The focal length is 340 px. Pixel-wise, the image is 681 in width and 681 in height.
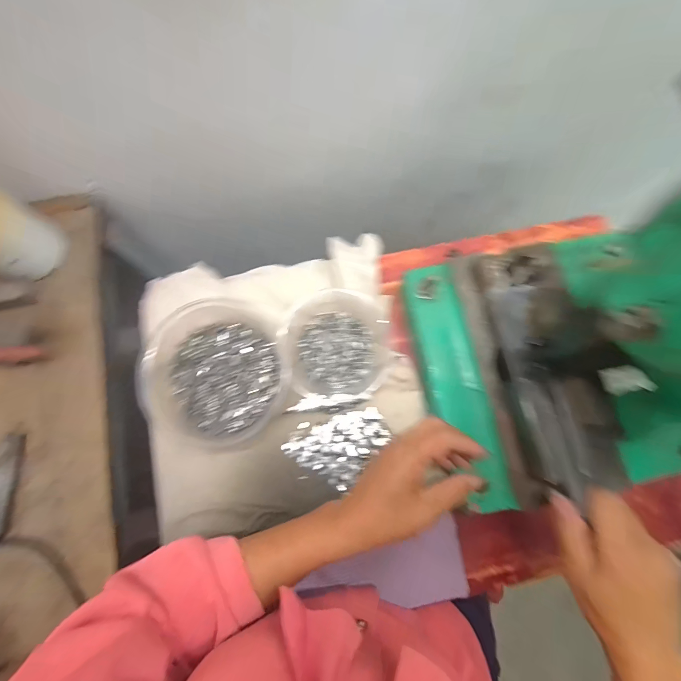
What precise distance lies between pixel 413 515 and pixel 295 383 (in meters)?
0.191

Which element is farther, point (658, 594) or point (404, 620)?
point (404, 620)

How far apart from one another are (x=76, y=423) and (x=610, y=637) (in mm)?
504

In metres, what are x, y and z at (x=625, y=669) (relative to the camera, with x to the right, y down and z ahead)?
(0.202, 0.233, 0.237)

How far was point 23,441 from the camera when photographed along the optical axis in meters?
0.342

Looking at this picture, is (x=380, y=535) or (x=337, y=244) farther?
(x=337, y=244)

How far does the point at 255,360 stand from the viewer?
0.354m

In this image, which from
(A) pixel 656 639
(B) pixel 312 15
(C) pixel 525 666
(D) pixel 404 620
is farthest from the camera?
(C) pixel 525 666

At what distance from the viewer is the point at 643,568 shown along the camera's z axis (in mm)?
237

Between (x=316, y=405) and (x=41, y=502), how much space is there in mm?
293

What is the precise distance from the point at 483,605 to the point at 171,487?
441 mm

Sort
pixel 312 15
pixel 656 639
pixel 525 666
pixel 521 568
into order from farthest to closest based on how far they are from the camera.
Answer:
pixel 525 666
pixel 312 15
pixel 521 568
pixel 656 639

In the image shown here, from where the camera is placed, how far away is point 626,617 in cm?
23.9

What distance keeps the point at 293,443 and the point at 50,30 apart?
1.459ft

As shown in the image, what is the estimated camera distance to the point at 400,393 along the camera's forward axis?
38.6 cm

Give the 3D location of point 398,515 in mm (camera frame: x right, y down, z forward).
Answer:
(44, 133, 255)

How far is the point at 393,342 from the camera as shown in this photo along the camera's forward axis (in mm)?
405

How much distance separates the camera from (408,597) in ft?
1.147

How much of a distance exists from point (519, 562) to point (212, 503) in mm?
341

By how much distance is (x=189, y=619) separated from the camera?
0.249 metres

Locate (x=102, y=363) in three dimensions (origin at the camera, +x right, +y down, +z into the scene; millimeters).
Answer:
(-270, 27, 380)

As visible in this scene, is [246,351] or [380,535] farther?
[246,351]

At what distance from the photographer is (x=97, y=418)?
0.364 meters
